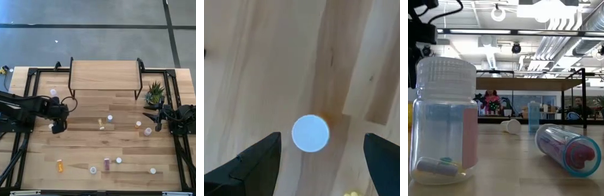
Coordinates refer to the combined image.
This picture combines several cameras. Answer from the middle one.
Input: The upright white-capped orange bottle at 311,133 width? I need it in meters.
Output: 0.027 m.
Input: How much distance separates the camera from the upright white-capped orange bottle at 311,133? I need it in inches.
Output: 5.5 in.
